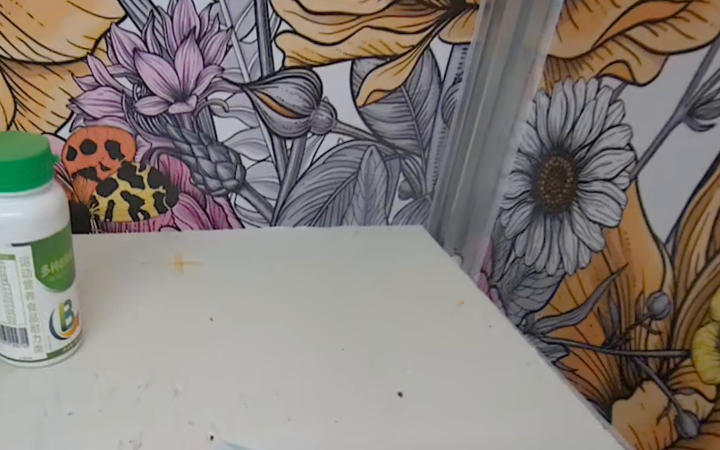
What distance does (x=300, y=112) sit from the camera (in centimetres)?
48.6

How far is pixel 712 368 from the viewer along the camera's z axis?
1.170 feet

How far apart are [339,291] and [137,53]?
0.207 m

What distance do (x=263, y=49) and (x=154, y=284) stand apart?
17.7 cm

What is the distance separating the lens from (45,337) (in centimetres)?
28.5

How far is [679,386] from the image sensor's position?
1.222 feet

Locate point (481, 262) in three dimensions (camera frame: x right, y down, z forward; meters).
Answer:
(0.096, 0.035, 0.549)

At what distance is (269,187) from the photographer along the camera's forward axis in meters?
0.500

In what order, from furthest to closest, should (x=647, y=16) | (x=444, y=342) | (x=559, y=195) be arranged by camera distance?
(x=559, y=195)
(x=647, y=16)
(x=444, y=342)

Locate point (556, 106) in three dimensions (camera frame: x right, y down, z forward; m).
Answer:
(0.125, -0.068, 0.479)

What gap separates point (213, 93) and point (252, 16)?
2.09 inches

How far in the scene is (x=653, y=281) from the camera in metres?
0.396

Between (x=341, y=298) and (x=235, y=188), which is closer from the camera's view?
(x=341, y=298)

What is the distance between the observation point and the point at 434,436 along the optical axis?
0.985ft

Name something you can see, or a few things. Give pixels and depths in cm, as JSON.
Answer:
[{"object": "upright bottle", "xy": [20, 252], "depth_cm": 26.3}]

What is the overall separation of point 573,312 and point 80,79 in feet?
1.211

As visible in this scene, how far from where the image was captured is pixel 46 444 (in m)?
0.243

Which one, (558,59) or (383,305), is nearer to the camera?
(383,305)
